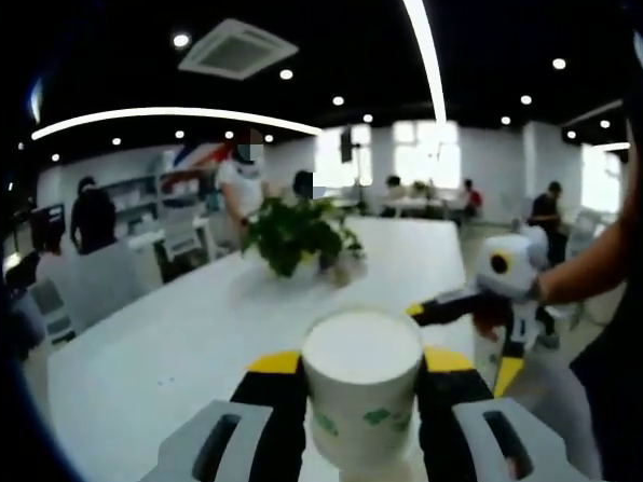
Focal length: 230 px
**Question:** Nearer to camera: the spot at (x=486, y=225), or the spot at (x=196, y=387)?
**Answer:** the spot at (x=196, y=387)

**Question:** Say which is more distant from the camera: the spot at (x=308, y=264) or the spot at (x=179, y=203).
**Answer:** the spot at (x=179, y=203)

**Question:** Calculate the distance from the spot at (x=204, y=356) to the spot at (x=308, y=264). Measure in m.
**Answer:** 0.460 m

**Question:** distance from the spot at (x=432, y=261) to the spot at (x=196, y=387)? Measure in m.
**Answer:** 0.961 m

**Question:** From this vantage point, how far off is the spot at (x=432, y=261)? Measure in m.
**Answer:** 0.913 m

